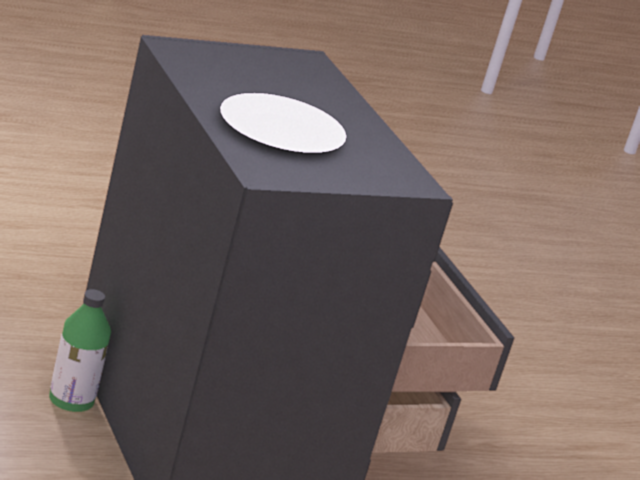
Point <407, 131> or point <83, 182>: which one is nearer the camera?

point <83, 182>

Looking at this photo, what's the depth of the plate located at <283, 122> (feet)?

8 feet

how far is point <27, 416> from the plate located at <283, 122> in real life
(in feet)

2 feet

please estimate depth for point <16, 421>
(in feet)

8 feet

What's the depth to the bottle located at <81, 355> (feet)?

8 feet

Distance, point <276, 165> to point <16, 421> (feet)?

2 feet

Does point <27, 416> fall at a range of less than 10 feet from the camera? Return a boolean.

true

